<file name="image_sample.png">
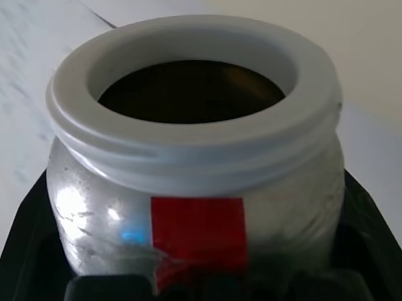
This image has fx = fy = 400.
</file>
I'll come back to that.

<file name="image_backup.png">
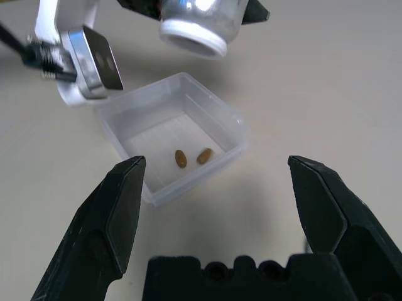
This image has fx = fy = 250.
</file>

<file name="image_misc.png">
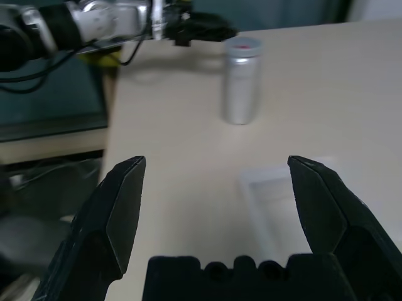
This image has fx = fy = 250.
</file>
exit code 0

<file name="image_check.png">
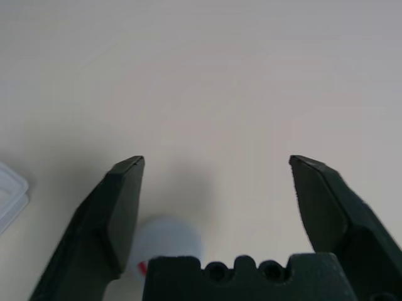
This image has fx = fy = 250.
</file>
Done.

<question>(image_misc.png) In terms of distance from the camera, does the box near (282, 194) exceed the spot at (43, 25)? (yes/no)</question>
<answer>no</answer>
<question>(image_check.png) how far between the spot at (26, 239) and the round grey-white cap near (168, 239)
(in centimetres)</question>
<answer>about 10 cm</answer>
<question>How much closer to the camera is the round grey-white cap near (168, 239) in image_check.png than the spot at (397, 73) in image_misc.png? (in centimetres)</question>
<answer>29 cm</answer>
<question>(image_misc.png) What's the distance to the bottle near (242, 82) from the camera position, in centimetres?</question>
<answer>about 34 cm</answer>
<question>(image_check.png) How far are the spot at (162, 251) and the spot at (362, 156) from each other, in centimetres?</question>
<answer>about 23 cm</answer>
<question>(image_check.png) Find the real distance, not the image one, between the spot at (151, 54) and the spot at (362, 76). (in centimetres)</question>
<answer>about 29 cm</answer>
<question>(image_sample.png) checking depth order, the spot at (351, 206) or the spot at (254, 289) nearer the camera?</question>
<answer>the spot at (254, 289)</answer>
